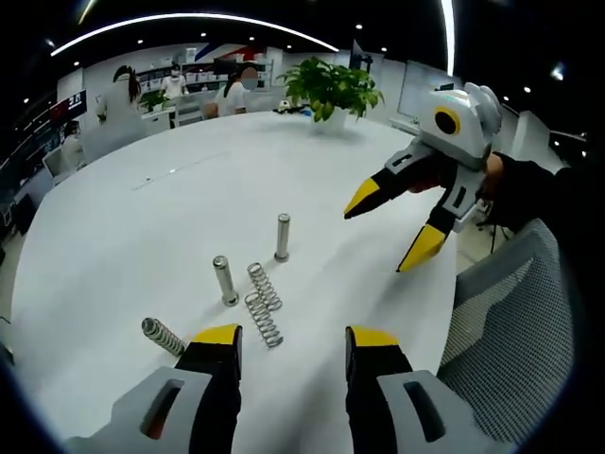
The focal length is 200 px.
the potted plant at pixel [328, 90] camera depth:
56.2 centimeters
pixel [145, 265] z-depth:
19.1 centimeters
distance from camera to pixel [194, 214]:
27.2 centimeters
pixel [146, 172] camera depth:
37.9 centimeters
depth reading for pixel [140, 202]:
28.4 centimeters
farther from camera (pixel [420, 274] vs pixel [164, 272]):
pixel [420, 274]
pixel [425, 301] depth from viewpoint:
19.6 centimeters
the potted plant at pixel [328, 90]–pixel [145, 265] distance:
72.2 centimeters
